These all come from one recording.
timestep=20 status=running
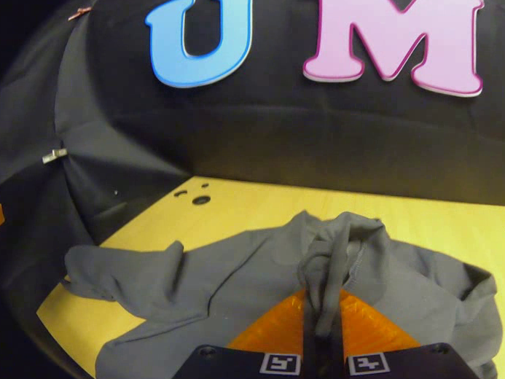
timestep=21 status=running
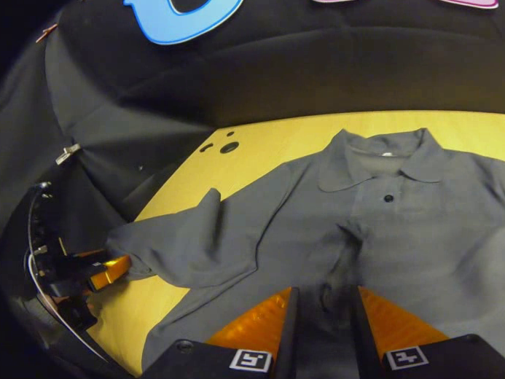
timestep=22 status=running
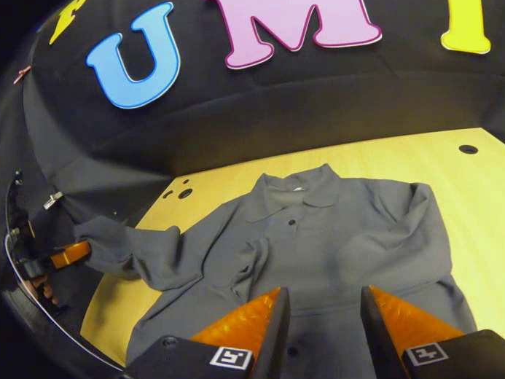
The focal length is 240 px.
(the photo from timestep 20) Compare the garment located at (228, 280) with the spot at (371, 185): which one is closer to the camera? garment located at (228, 280)
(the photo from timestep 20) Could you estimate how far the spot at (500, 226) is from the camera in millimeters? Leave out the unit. 306
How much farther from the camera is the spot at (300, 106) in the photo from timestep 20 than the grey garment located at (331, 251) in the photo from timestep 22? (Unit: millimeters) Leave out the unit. 117
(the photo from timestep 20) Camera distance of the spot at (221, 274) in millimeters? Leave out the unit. 370
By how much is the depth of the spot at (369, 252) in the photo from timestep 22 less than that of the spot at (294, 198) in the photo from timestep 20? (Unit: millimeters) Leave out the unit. 312
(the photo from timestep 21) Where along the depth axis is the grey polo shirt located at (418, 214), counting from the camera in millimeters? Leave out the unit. 245
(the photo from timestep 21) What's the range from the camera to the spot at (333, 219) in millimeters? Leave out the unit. 297
